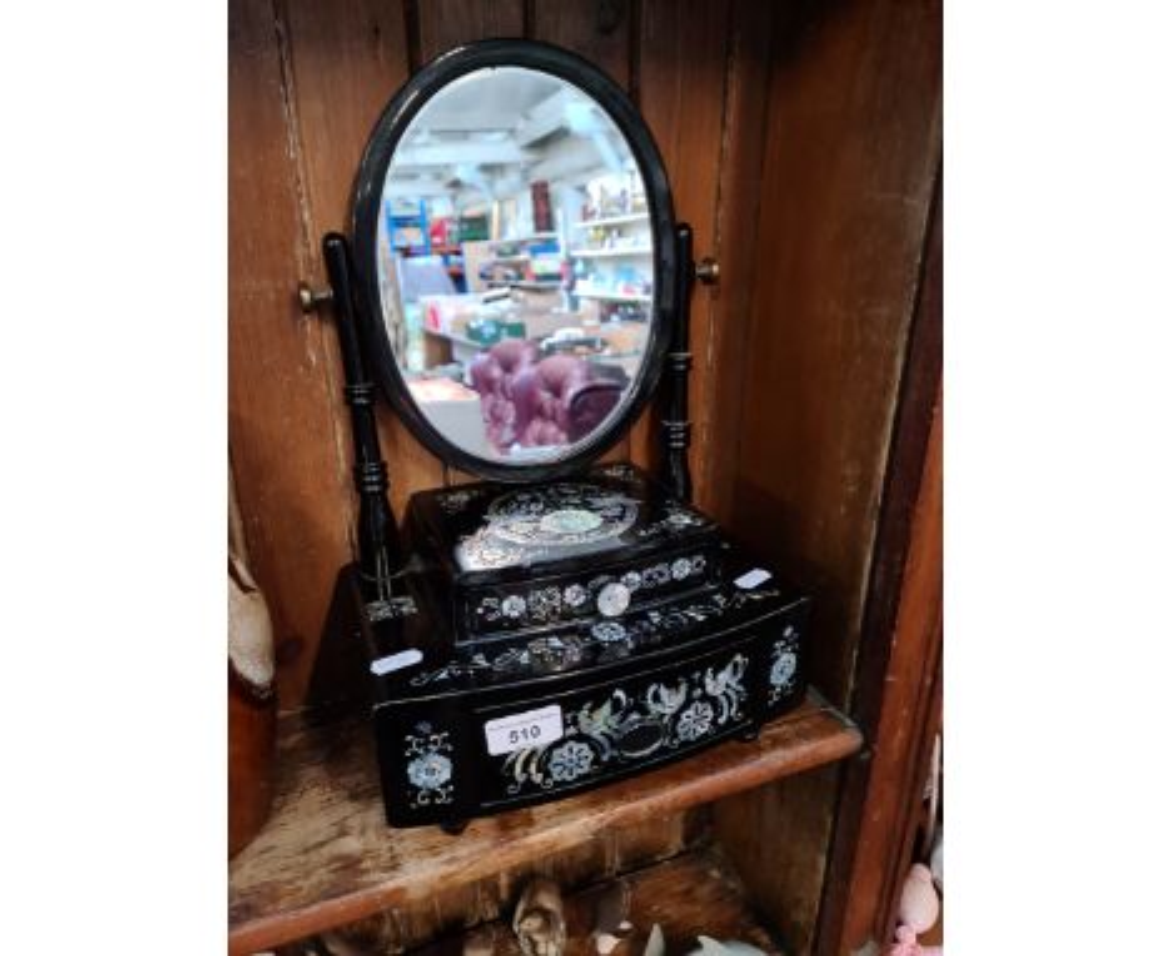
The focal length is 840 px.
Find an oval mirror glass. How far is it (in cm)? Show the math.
Pixel: (519, 271)
Edge pixels: (509, 66), (524, 471)
Size in pixels = sqrt((524 - 509)^2 + (471 - 66)^2) = 405 px
Physical size: about 23.3 cm
Distance = focal length * physical size / size in pixels = 840 * 23.3 / 405 = 48.3 cm
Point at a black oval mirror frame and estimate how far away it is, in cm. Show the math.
Pixel: (369, 246)
Edge pixels: (494, 41), (539, 476)
Size in pixels = sqrt((539 - 494)^2 + (476 - 41)^2) = 437 px
Physical size: about 23.7 cm
Distance = focal length * physical size / size in pixels = 840 * 23.7 / 437 = 45.6 cm
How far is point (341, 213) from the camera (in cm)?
44.9
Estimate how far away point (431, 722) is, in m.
0.377
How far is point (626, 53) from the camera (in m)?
0.477
